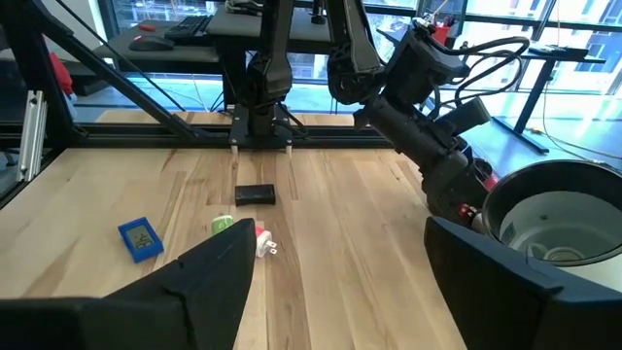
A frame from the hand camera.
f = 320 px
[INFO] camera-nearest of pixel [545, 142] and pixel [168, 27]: pixel [168, 27]
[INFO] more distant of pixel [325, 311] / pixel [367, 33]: pixel [367, 33]
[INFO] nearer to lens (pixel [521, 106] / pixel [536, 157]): pixel [536, 157]
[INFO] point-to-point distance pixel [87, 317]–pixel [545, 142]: 359 cm
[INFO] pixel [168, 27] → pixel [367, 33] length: 101 cm
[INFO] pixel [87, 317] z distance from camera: 4 cm
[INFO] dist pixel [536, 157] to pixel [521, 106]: 113 cm
